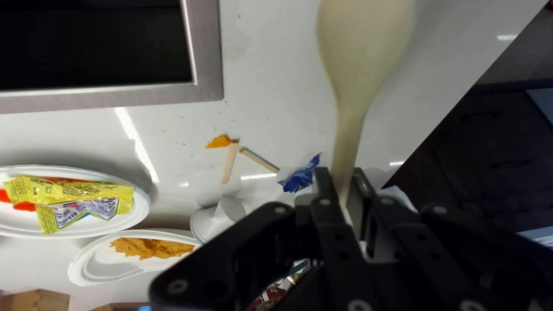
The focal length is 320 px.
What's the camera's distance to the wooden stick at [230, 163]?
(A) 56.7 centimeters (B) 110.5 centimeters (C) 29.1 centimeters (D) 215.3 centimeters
(C)

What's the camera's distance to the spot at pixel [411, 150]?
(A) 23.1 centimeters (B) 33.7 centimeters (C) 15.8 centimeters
(B)

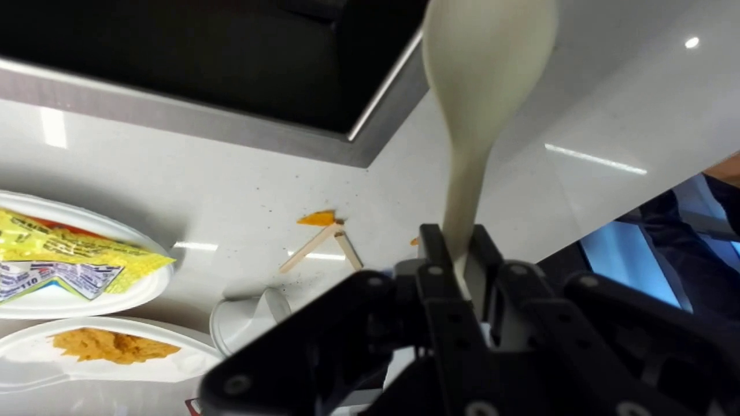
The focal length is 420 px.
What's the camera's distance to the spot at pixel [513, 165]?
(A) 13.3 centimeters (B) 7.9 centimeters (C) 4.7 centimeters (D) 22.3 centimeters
(D)

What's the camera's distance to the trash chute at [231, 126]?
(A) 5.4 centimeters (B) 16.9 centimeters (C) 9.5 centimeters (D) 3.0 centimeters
(B)

